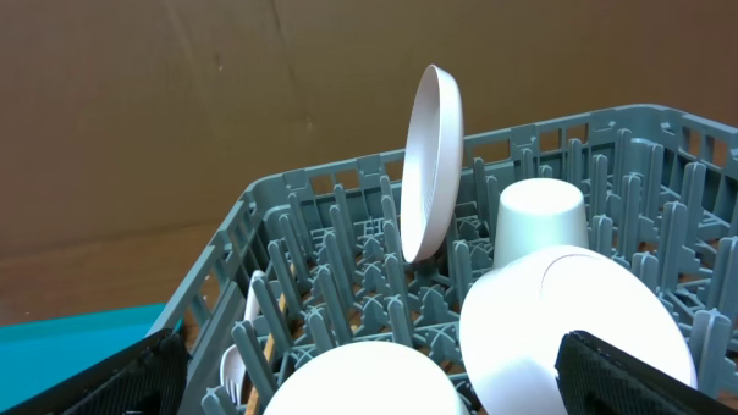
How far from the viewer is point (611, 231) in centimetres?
28.4

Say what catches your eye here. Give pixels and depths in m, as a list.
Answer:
- white fork (232, 369): 0.322 m

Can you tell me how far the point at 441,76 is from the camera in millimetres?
317

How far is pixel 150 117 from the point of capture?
0.604m

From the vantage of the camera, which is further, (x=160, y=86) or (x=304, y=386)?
(x=160, y=86)

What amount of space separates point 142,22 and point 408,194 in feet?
1.481

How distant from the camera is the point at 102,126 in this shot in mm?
616

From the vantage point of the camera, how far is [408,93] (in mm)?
563

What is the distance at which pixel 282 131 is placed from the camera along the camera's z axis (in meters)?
0.599

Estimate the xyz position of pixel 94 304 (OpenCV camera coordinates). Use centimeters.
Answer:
(-35.5, 12.6, 51.2)

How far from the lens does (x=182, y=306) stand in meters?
0.289

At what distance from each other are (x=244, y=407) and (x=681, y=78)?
0.656m

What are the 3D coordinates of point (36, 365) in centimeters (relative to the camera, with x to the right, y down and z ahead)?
(-35.2, 16.7, 41.9)

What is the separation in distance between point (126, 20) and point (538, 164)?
0.582 metres

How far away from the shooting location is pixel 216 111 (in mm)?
593

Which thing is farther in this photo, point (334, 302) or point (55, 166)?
point (55, 166)

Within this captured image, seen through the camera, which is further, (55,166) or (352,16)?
(55,166)

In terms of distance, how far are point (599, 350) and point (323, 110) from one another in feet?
1.781
